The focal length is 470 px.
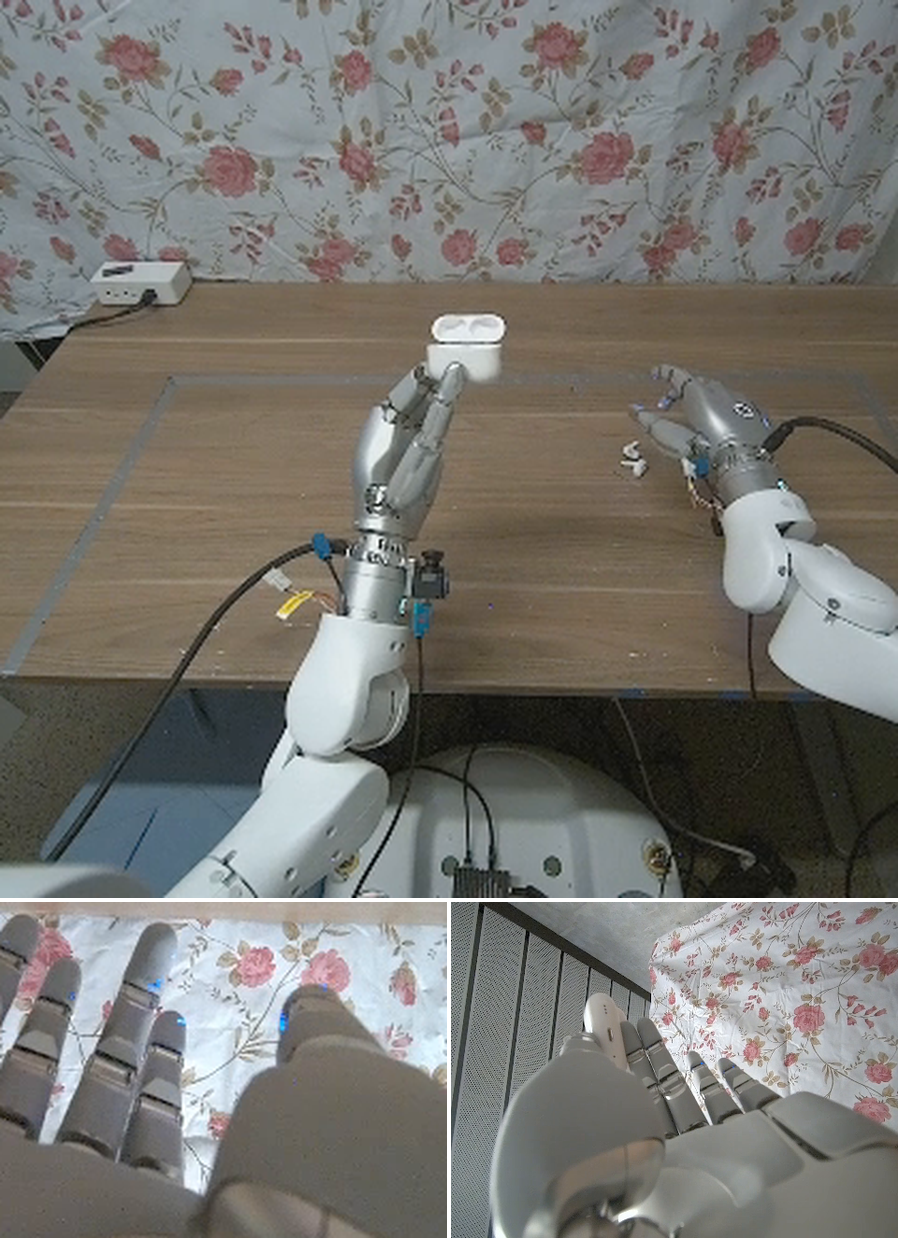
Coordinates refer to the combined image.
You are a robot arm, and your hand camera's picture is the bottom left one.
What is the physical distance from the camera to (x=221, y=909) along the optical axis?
1.738 ft

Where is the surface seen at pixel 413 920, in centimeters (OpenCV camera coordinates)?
(22.0, -16.9, 62.6)

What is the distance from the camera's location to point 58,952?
0.559m

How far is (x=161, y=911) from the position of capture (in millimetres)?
530

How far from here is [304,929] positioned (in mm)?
622

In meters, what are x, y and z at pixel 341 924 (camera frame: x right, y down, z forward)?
(0.140, -0.170, 0.629)

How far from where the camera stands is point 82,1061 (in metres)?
0.580

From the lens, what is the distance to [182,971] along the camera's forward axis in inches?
23.52

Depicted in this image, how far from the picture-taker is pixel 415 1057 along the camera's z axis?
0.675 meters

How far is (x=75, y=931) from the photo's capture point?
0.558 metres

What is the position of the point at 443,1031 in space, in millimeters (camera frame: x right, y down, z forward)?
(269, -49, 679)

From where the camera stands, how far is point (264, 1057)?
63.7 cm

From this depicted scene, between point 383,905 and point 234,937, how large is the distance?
0.548 feet
